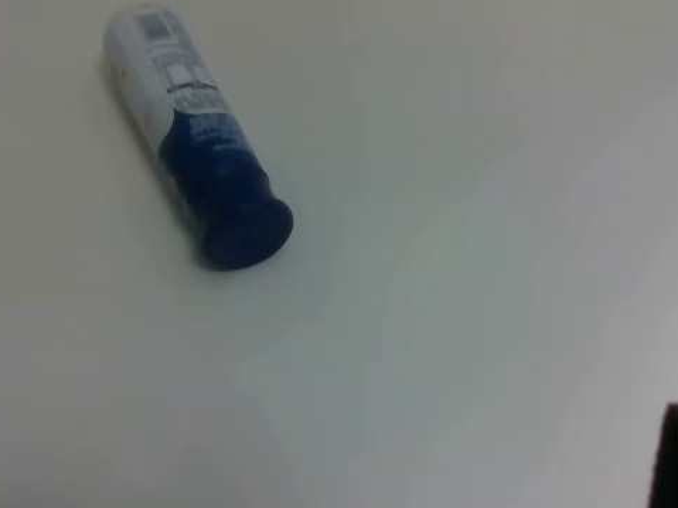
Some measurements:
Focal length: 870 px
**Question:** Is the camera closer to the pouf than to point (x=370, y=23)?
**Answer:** Not in this picture.

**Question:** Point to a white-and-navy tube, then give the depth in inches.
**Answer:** (x=196, y=137), 17.8 in

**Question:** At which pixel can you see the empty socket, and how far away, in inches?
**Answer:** Not found.

